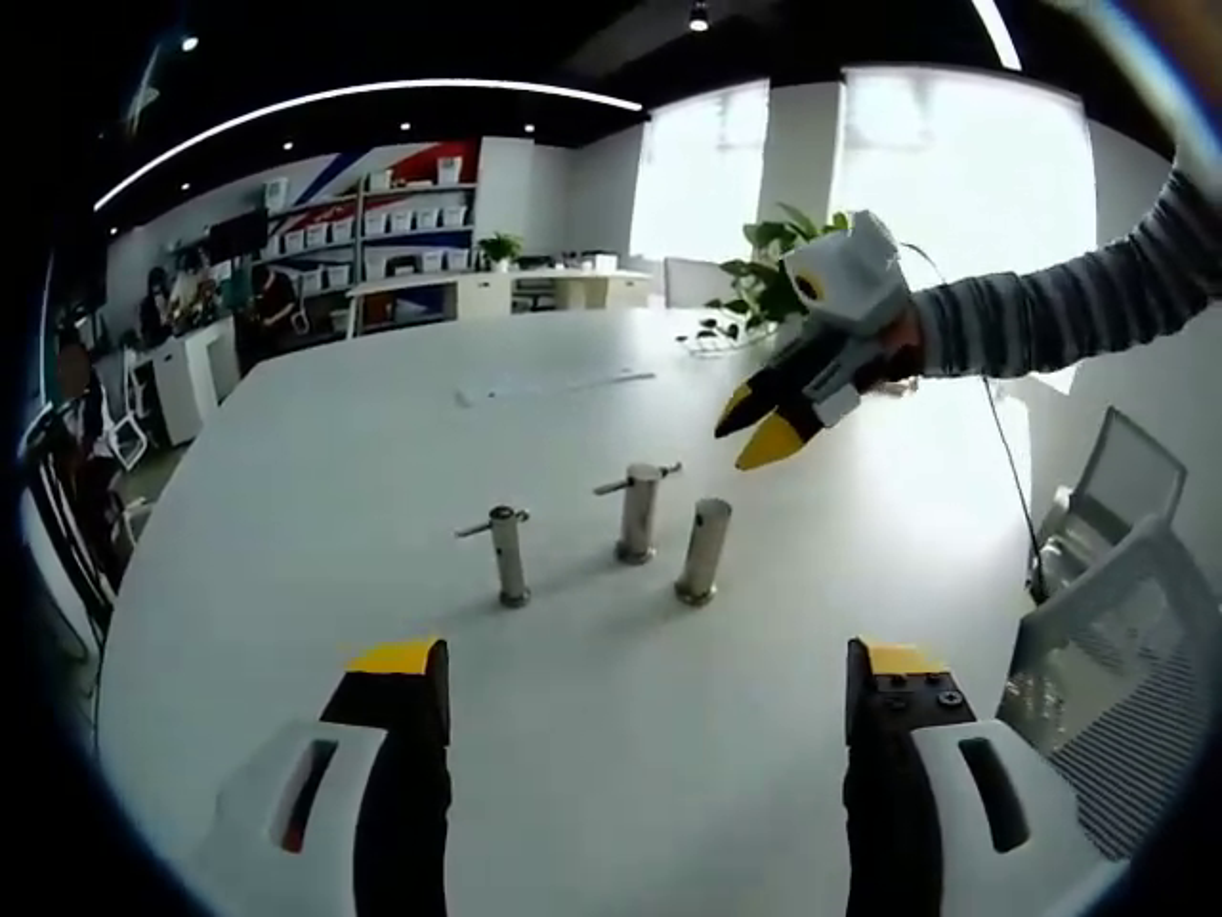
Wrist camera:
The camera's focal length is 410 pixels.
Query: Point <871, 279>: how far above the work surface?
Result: 7.8 in
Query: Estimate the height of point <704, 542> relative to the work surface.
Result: 1.8 in
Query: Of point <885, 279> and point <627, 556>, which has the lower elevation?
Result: point <627, 556>
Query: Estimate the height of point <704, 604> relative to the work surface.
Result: 0.0 in
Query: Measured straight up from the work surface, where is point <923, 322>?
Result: 7.1 in
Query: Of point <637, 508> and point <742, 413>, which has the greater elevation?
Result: point <742, 413>
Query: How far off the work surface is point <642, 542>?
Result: 0.6 in
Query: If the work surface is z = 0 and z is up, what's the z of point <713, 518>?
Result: 2.4 in
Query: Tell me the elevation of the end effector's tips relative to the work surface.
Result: 3.0 in
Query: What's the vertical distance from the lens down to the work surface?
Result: 7.2 in
